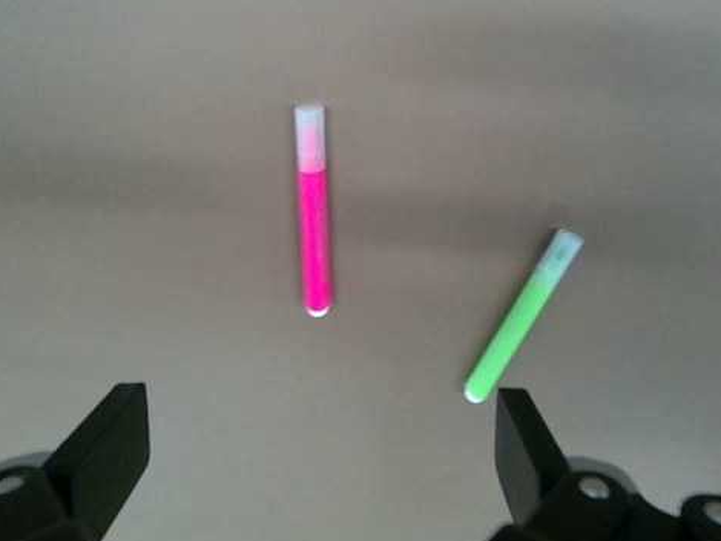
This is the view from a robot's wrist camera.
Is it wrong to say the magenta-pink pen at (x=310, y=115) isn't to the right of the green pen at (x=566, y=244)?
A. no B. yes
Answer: A
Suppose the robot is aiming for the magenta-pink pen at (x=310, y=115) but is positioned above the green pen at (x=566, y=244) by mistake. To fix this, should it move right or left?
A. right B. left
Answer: B
